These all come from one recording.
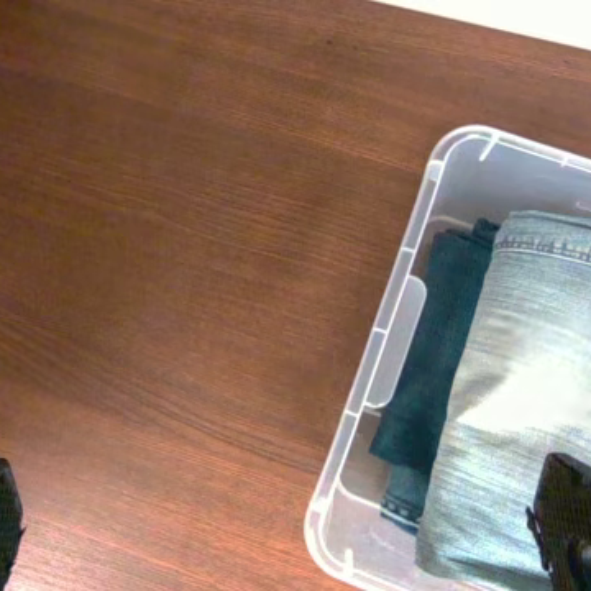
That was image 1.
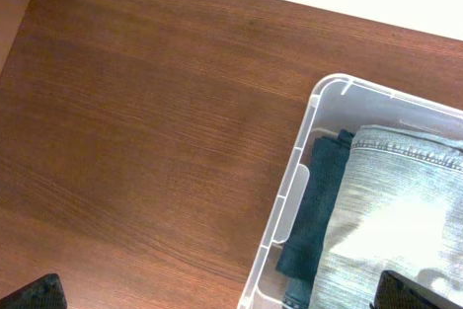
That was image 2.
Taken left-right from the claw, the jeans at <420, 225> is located 0.203 m right.
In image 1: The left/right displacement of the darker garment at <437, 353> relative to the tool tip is 0.110 m right.
